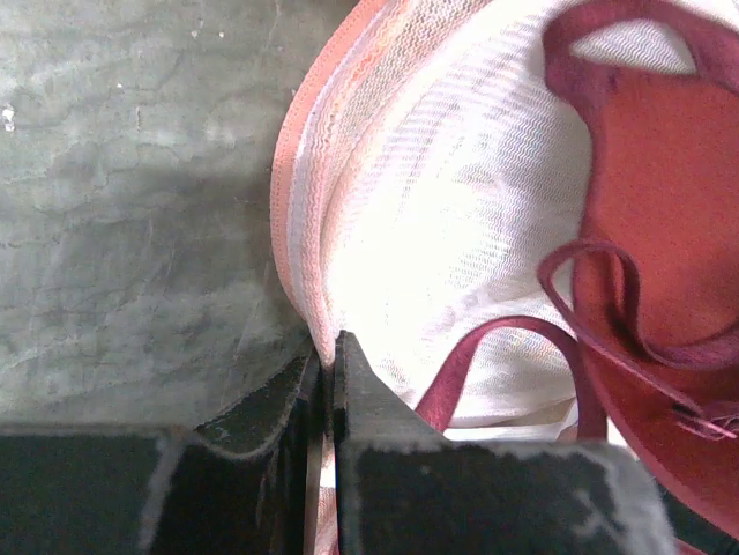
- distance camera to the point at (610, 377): 168 mm.
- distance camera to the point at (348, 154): 120 mm.
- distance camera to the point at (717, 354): 162 mm.
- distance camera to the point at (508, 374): 180 mm.
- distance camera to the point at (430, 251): 155 mm.
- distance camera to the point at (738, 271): 164 mm.
